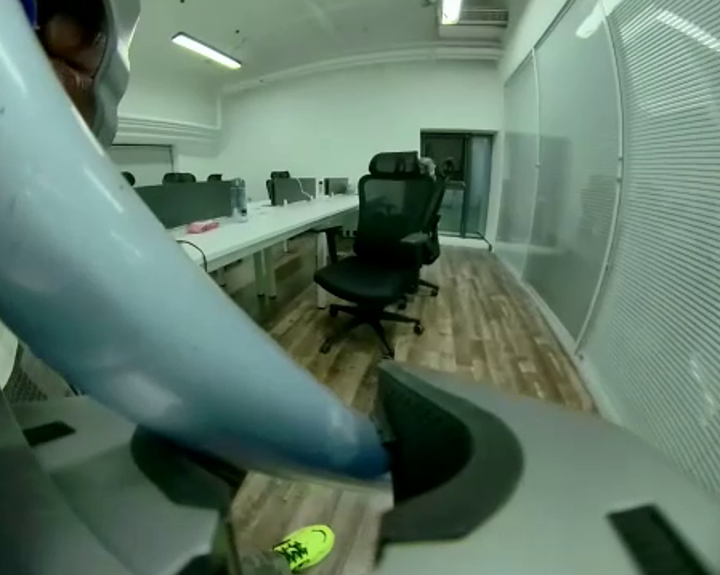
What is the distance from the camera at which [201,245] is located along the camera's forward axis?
2.690 feet

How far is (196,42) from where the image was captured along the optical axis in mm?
1563

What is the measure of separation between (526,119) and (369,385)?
3035 mm

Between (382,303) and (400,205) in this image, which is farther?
(400,205)

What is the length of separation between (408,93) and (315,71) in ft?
5.209

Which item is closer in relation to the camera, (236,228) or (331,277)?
(236,228)

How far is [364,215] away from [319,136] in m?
2.863

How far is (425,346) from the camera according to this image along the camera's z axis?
160.7 cm

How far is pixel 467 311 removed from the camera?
2029 mm

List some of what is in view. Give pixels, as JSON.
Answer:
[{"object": "pale grey-blue round pole", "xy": [124, 313]}]

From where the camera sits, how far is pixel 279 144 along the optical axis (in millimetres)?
3695

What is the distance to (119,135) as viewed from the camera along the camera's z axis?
1.995 meters

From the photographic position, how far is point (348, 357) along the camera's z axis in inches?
58.45

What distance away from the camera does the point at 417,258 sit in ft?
4.255

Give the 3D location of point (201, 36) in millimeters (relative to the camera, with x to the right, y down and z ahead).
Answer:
(-2241, -3650, 1893)

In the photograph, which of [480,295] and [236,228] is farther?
[480,295]

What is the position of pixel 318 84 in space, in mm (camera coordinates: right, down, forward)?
(-604, -3377, 3124)

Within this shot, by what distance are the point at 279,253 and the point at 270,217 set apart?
2017 millimetres
